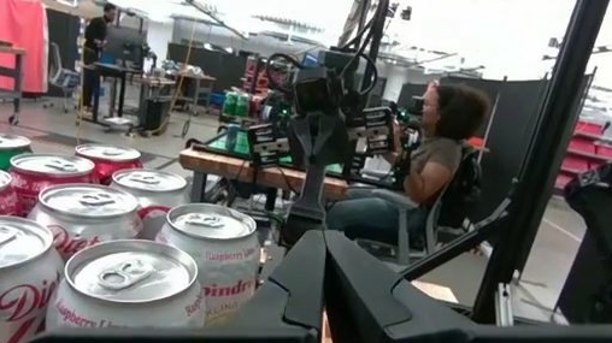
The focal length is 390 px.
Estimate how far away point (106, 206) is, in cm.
23.2
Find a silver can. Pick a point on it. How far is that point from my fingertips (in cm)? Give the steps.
Where the fingertips would meet: at (325, 249), depth ≈ 11.0 cm
Silver can: at (130, 287), depth ≈ 15.9 cm
Forward = object depth - fingertip depth = 15.9 - 11.0 = 4.9 cm
Right of the fingertips ≈ -7.5 cm
Down from the fingertips ≈ 2.4 cm
Distance = √(forward² + right² + down²) = √(4.9² + (-7.5)² + 2.4²) = 9.3 cm
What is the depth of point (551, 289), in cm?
299.0
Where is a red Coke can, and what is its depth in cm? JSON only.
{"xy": [113, 159], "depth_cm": 32.7}
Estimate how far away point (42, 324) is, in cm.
16.5
